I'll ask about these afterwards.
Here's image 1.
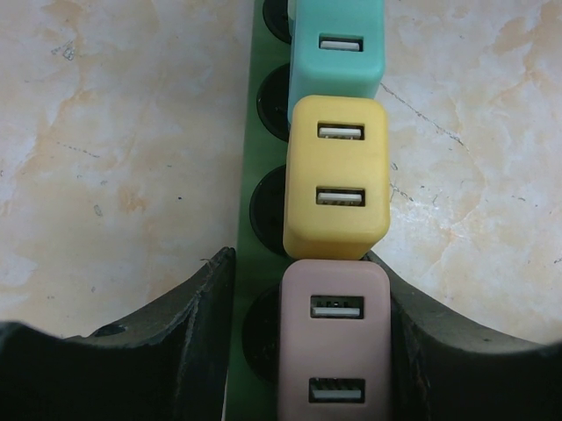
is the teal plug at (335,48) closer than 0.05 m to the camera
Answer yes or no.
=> no
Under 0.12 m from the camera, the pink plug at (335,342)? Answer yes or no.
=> yes
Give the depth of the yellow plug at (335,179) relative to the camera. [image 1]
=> 0.092 m
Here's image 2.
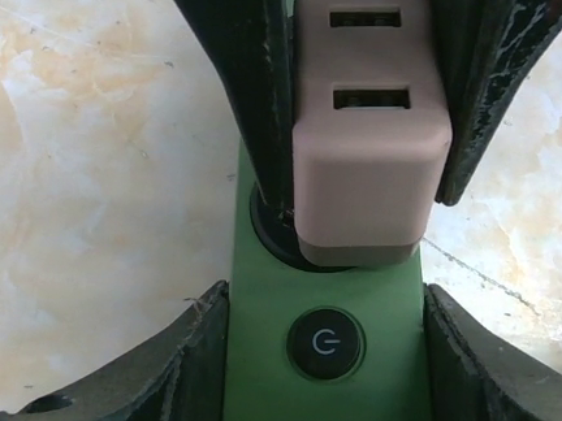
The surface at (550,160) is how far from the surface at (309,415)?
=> 0.119 m
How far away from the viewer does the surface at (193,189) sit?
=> 0.179 m
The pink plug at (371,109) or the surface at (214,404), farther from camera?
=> the surface at (214,404)
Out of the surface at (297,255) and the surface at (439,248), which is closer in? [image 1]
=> the surface at (297,255)
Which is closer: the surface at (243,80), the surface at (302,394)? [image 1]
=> the surface at (302,394)
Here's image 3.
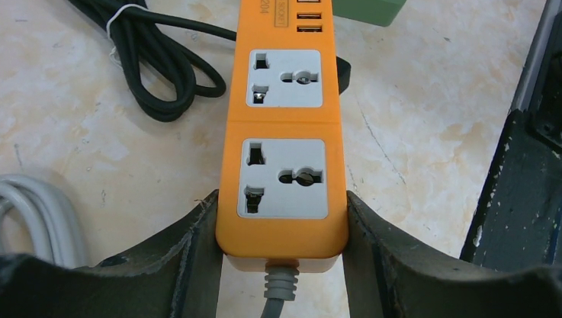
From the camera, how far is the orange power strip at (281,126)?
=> 0.138 m
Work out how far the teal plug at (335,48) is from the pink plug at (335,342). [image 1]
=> 0.077 m
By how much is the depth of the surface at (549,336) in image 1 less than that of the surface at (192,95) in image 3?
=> 0.055 m
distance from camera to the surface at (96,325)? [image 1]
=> 0.160 m
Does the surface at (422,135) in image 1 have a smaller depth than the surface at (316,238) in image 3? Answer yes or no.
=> no
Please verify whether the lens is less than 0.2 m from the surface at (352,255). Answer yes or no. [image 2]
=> yes
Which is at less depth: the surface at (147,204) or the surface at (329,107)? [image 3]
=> the surface at (329,107)
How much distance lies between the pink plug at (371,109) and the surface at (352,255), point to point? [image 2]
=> 0.037 m
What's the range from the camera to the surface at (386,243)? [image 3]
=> 0.088 m
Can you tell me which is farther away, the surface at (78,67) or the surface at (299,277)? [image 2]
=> the surface at (78,67)
